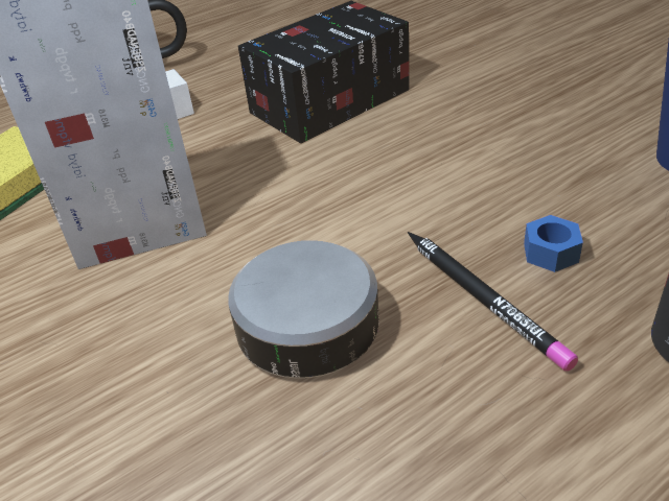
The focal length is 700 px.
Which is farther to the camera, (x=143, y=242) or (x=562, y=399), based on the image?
(x=143, y=242)

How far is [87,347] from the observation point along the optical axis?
42.0 centimetres

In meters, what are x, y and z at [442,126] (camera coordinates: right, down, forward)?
(0.089, -0.102, 0.580)

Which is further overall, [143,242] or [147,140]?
[143,242]

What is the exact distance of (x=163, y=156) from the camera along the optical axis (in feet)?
1.458

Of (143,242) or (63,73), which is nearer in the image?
(63,73)

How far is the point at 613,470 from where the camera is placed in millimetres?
333

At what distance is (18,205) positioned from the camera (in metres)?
0.536

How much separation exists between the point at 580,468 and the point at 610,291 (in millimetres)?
127

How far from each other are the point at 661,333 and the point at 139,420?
0.924 ft

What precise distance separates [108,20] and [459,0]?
1.641 ft

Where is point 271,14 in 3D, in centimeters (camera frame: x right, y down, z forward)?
(-7.1, -26.7, 79.3)

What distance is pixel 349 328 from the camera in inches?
14.67

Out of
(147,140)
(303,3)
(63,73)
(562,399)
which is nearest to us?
(562,399)

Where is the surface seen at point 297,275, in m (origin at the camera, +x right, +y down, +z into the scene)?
(-0.021, 0.014, 0.402)

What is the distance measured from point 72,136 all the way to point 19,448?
7.05 inches

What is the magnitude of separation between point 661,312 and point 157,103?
1.012ft

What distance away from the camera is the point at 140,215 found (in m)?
0.465

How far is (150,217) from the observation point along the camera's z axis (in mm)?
468

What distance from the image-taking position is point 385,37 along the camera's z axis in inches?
22.89

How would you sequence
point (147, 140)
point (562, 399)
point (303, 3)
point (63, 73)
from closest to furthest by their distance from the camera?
1. point (562, 399)
2. point (63, 73)
3. point (147, 140)
4. point (303, 3)

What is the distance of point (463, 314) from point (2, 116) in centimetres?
48.2

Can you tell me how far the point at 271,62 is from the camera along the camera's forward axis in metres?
0.552
